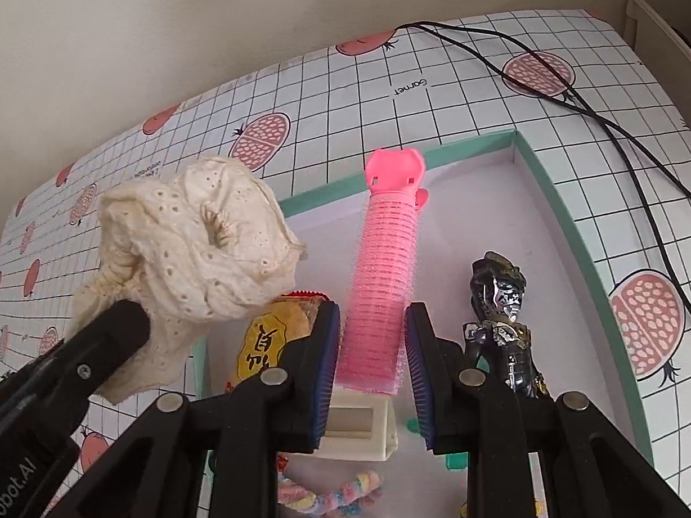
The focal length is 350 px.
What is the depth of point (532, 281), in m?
0.182
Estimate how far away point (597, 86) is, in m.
0.234
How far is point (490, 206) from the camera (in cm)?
21.1
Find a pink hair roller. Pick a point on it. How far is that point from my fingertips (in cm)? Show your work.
Where the fingertips would meet: at (371, 316), depth ≈ 12.9 cm
Pink hair roller: at (394, 172), depth ≈ 15.7 cm
Ahead = object depth - fingertip depth = 15.7 - 12.9 = 2.8 cm
Right of the fingertips ≈ 1.1 cm
Down from the fingertips ≈ -5.9 cm
Straight-line distance = √(ahead² + right² + down²) = √(2.8² + 1.1² + (-5.9)²) = 6.6 cm
